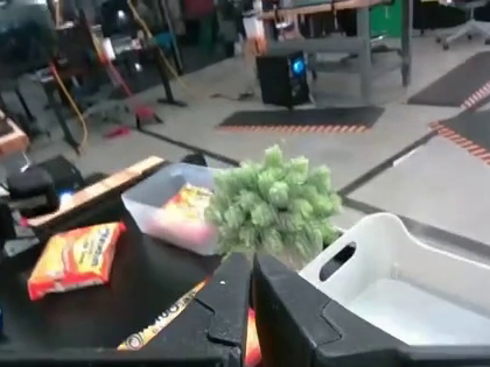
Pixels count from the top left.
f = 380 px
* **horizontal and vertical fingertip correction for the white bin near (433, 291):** right by 194 millimeters; down by 148 millimeters
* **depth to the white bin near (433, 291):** 364 millimeters
